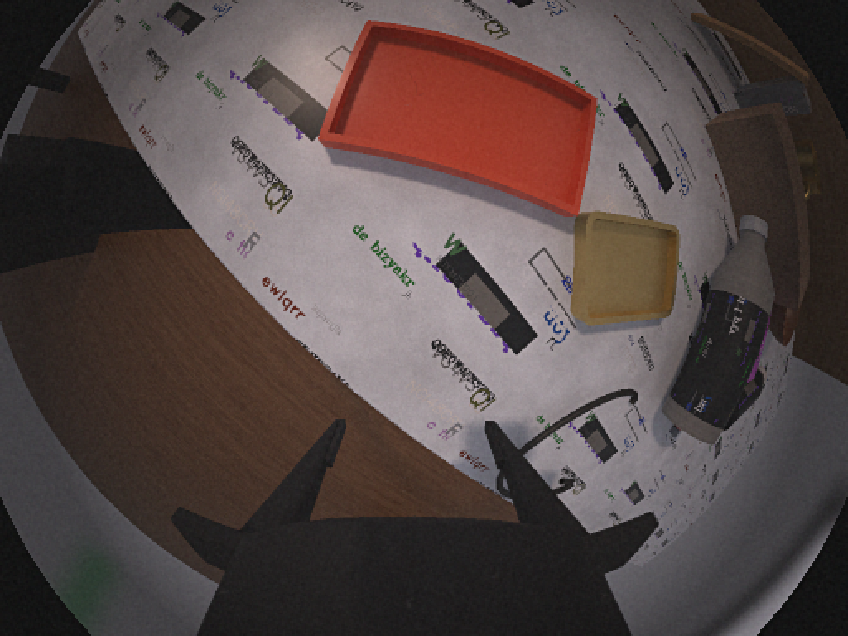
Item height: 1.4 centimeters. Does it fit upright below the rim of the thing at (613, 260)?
no
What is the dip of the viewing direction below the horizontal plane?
73 deg
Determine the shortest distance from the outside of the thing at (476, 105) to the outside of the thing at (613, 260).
0.7 centimeters
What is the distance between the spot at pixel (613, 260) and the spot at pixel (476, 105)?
11.7 centimeters
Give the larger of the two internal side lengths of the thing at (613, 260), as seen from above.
8.1 centimeters
